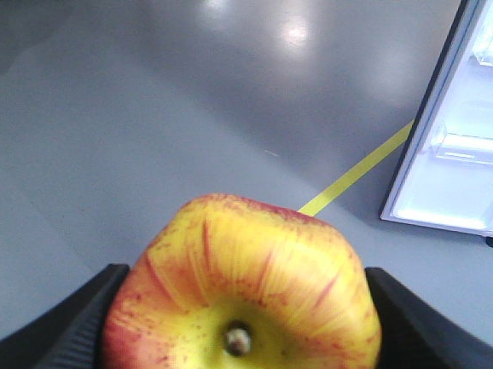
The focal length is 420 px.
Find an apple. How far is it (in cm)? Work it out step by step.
Position in the image: (243, 310)
Endpoints: (113, 301), (371, 301)
Size in the image = 371 − 113 = 258 px
Physical size ≈ 6.1 cm
Distance from the camera = focal length × physical size ÷ size in the image = 420 × 6.1 ÷ 258 = 9.9 cm
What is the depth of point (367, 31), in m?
2.514
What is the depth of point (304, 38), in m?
2.422
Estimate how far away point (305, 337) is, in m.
0.096
